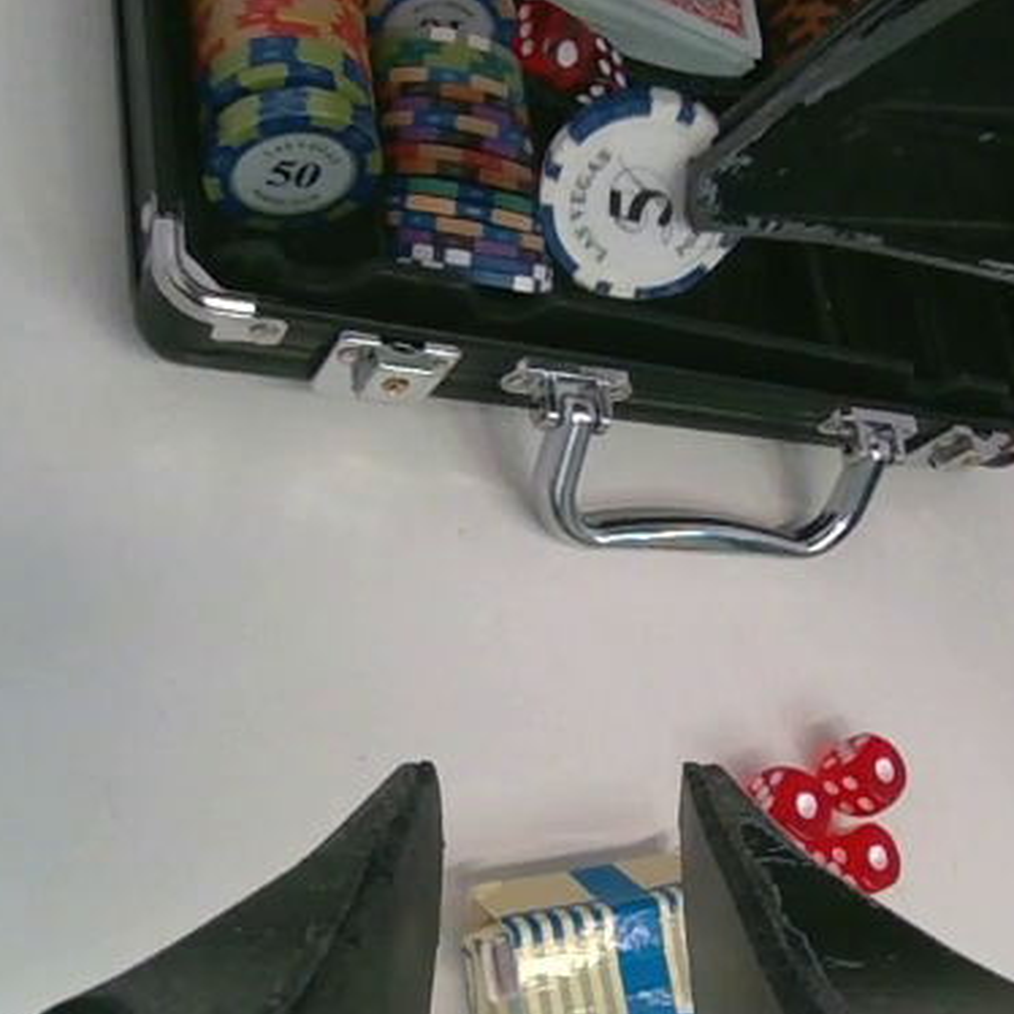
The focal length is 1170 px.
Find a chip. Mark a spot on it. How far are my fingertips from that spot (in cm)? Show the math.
Where the fingertips would meet: pixel (560, 789), depth ≈ 14.9 cm
Chip: pixel (635, 250), depth ≈ 23.1 cm
Ahead = object depth − fingertip depth = 23.1 − 14.9 = 8.2 cm
Right of the fingertips ≈ 1.4 cm
Down from the fingertips ≈ -9.7 cm
Straight-line distance = √(ahead² + right² + down²) = √(8.2² + 1.4² + (-9.7)²) = 12.8 cm
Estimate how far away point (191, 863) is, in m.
0.232
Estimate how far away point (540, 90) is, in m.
0.313
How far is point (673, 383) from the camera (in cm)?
29.8
